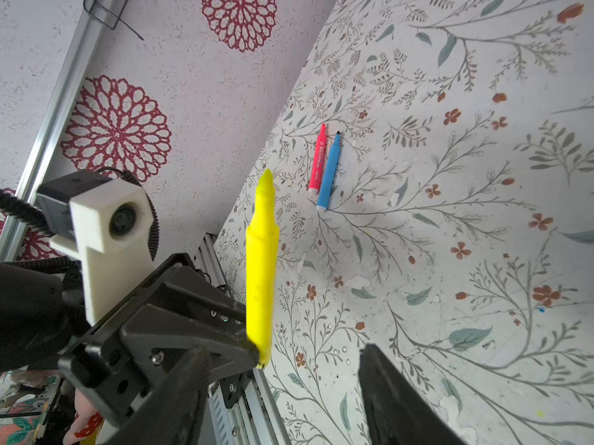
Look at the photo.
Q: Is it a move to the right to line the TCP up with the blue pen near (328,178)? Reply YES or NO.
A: YES
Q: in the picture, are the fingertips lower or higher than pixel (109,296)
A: In the picture, the fingertips appear lower than pixel (109,296).
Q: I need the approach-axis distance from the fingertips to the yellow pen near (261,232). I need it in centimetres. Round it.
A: Roughly 3 centimetres.
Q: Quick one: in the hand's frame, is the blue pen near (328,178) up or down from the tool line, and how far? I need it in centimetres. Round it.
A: Move 3 centimetres down.
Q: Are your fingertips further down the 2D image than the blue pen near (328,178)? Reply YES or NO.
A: YES.
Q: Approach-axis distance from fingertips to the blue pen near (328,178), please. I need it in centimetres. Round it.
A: 29 centimetres ahead.
